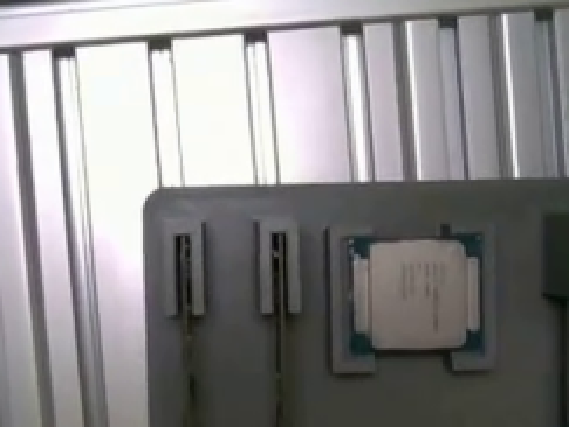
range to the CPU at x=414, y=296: 28.8 cm.
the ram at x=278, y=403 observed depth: 29.1 cm.
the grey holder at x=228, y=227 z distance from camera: 29.5 cm.
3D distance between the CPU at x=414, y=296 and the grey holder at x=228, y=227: 7.7 cm.
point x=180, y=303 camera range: 27.2 cm.
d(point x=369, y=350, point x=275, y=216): 6.5 cm.
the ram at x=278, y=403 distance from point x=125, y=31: 16.6 cm.
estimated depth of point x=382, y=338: 28.6 cm.
